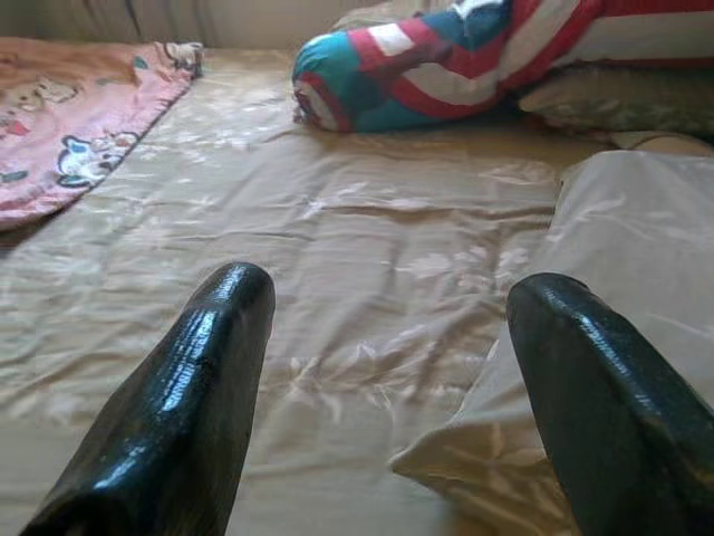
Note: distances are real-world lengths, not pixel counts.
> Estimate the distance that separates the spot at pixel column 518, row 401 and the spot at pixel column 408, row 128. Round it. Don't use digits.
Seventy-one centimetres
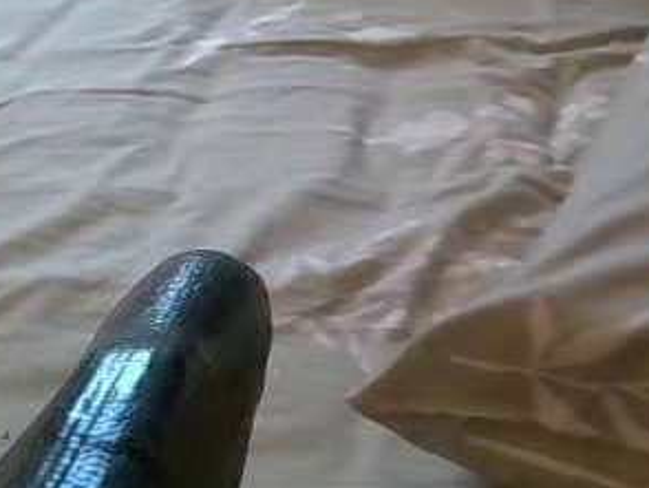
> Estimate the distance that separates the spot at pixel column 107, row 206 and the spot at pixel column 162, row 177. Round it. Don't use digits.
Four centimetres
